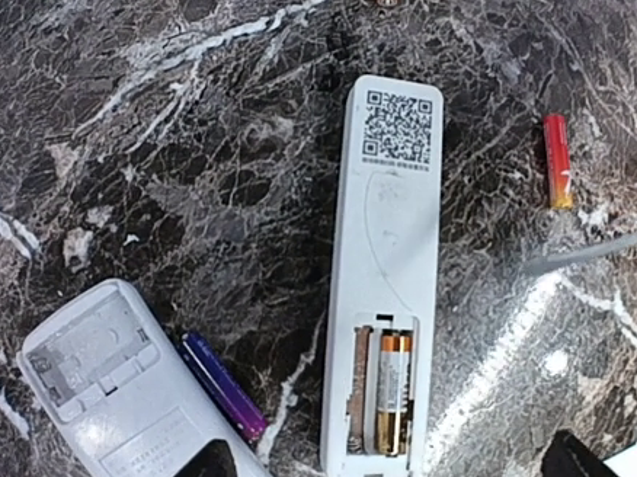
Relative to the gripper in the camera image, which side does the red battery at column 556, row 128 occupy, right or left?
Right.

Would the NumPy slice img[:, img.shape[1] // 2:] include the red battery at column 556, row 128?
Yes.

